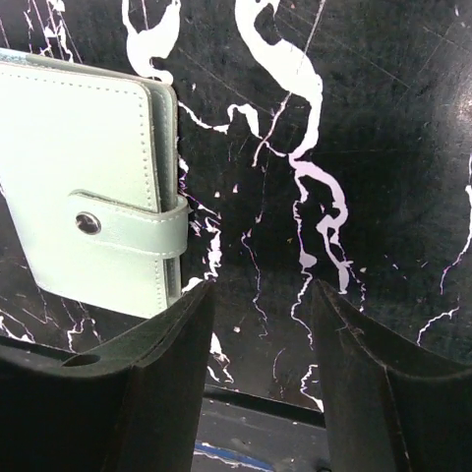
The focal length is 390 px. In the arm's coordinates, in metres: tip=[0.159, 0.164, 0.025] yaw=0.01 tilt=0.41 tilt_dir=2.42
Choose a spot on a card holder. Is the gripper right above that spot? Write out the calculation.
Card holder: at (81, 137)
Where the gripper would land: (272, 269)
Error right in the picture ≈ -0.062 m
Error up in the picture ≈ 0.056 m
Picture right, in the arm's axes = (cos(yaw), sin(yaw)) = (cos(0.01), sin(0.01)) = (1.000, 0.010)
Picture up, in the arm's axes = (-sin(yaw), cos(yaw)) = (-0.010, 1.000)
Move = error right × picture right + error up × picture up = -0.062 × (1.000, 0.010) + 0.056 × (-0.010, 1.000) = (-0.063, 0.055) m
Goal = tip + move = (0.159, 0.164) + (-0.063, 0.055) = (0.096, 0.219) m
Distance to move = √((-0.063)² + 0.055²) = 0.084 m
Lined up (within 0.02 m)? 0.084 ≥ 0.02, so no
